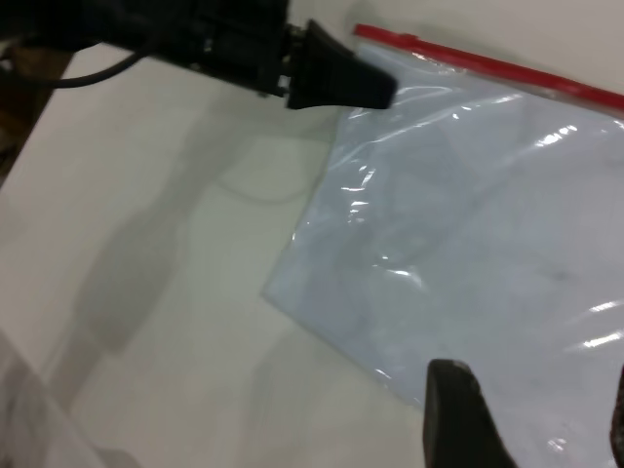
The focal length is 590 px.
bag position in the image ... (487, 224)
